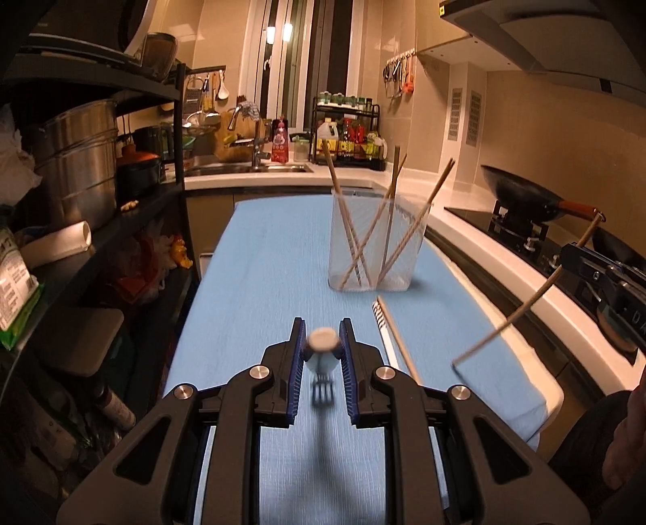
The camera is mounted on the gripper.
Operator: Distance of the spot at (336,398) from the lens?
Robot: 9.0 inches
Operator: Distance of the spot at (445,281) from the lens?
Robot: 17.3 inches
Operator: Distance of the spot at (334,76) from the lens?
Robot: 51.2 inches
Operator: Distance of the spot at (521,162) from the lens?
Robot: 30.3 inches
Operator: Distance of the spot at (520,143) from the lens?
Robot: 29.3 inches
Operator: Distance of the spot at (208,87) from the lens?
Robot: 42.9 inches
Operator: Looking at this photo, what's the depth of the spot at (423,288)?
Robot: 16.3 inches
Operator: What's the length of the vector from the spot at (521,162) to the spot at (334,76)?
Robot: 48.6 inches
